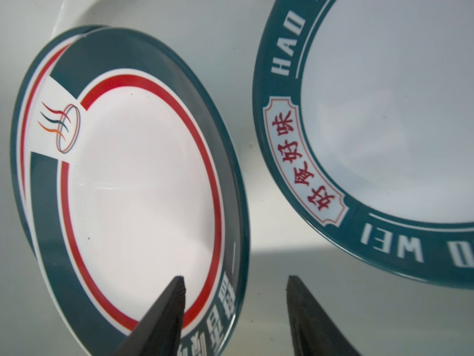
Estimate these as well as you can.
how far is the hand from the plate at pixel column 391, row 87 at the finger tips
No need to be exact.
0.13 meters
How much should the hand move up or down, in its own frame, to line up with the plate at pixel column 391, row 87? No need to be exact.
up: 0.08 meters
